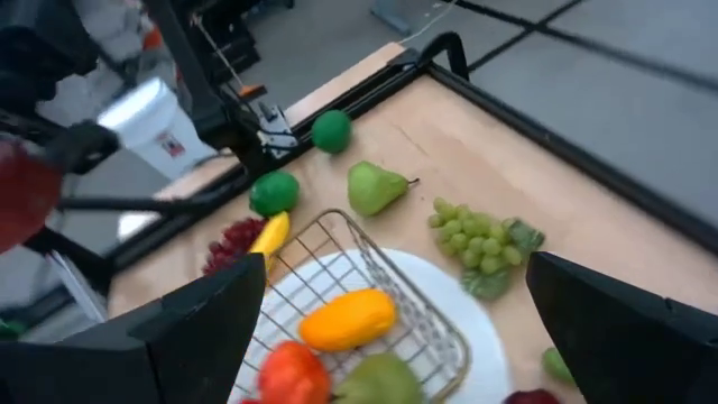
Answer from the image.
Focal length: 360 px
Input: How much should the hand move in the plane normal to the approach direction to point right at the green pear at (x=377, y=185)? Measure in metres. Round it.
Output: Right by 0.01 m and down by 0.09 m.
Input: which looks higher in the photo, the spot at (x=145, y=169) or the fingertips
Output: The spot at (x=145, y=169).
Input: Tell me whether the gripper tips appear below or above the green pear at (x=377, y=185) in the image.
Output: Below.
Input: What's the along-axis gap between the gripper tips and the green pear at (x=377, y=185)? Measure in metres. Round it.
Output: ~0.37 m.
